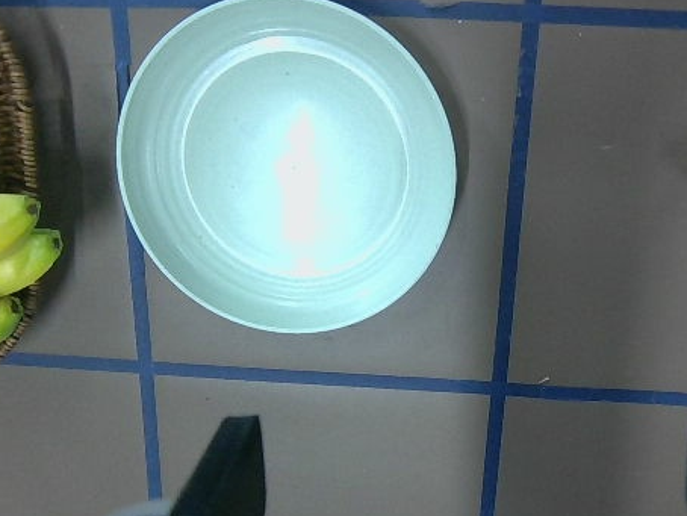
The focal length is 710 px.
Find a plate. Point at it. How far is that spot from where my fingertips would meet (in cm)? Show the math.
Where the fingertips would meet: at (474, 428), depth: about 15.9 cm
Plate: at (285, 153), depth: about 42.8 cm
Ahead = object depth - fingertip depth = 42.8 - 15.9 = 26.9 cm
Right of the fingertips: about -9.5 cm
Down from the fingertips: about -10.1 cm
Total distance = sqrt(ahead^2 + right^2 + down^2) = sqrt(26.9^2 + (-9.5)^2 + (-10.1)^2) = 30.3 cm
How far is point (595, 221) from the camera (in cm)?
43.7
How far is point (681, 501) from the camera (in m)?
0.49
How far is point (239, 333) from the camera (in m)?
0.47
